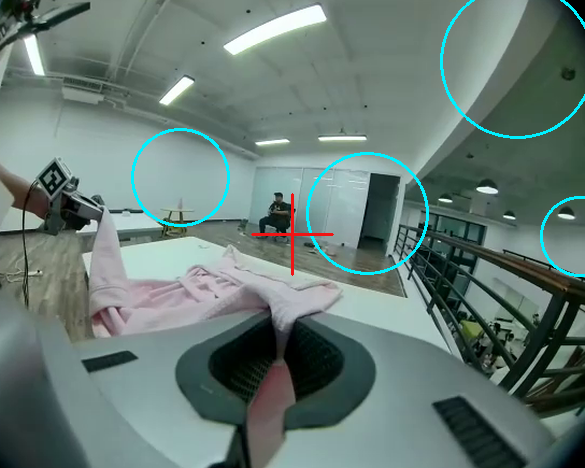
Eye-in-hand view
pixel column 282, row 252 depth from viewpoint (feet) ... 11.0
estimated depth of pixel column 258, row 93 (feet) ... 10.4
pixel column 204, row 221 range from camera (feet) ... 15.9
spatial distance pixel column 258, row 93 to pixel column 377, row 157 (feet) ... 12.1
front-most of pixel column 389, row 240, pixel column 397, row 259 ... pixel column 397, row 259
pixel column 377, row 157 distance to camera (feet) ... 13.7
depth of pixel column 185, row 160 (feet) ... 12.3
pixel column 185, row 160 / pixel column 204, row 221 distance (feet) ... 6.5
